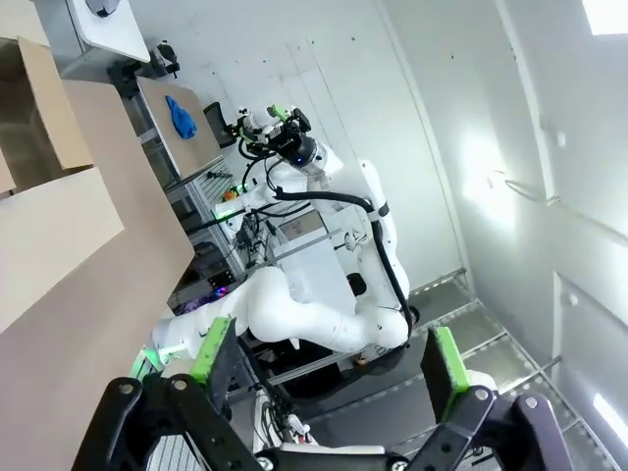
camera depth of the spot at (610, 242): 1.4 metres.
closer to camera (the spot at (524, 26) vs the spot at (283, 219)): The spot at (524, 26).
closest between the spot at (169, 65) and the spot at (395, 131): The spot at (169, 65).
